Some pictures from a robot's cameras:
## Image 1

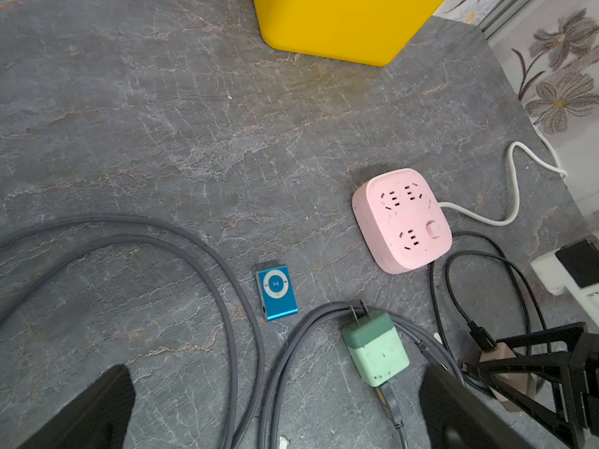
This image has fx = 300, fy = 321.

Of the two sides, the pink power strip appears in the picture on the right.
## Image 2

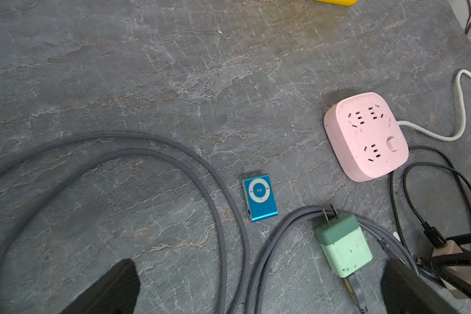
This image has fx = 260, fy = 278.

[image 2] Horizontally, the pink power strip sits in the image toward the right.
